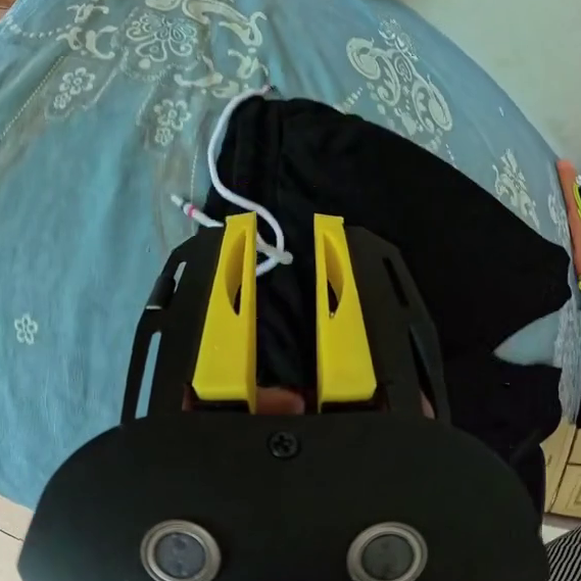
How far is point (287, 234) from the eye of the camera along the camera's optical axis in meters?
0.28

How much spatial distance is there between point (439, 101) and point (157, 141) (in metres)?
0.57

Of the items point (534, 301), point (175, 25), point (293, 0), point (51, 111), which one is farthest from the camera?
point (534, 301)

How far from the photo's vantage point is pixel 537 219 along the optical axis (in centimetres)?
64.9

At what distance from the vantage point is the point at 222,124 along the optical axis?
0.28 meters

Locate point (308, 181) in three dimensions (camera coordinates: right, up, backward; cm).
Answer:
(2.0, 11.7, -29.6)

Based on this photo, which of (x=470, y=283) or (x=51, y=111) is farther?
(x=470, y=283)

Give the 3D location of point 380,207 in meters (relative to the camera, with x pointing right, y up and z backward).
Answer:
(0.112, 0.099, -0.335)

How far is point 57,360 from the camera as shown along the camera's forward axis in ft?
0.69

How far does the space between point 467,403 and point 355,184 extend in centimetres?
39.4

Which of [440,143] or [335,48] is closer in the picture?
[335,48]

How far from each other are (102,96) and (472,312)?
61.1cm

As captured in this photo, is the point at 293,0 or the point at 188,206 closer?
the point at 188,206

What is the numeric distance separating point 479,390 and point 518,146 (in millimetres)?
734

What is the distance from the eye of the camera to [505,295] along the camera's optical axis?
1.613 ft

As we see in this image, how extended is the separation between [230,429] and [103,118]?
12.81 inches

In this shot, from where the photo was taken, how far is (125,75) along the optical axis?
0.772 ft

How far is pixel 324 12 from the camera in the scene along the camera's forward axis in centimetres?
36.5

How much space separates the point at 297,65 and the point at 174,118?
211 mm

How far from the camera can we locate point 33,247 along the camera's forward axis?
20.2cm

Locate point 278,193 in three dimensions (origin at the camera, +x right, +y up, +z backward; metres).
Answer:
(-0.013, 0.100, -0.287)

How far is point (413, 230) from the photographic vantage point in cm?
36.9

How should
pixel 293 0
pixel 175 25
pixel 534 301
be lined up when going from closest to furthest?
pixel 175 25, pixel 293 0, pixel 534 301
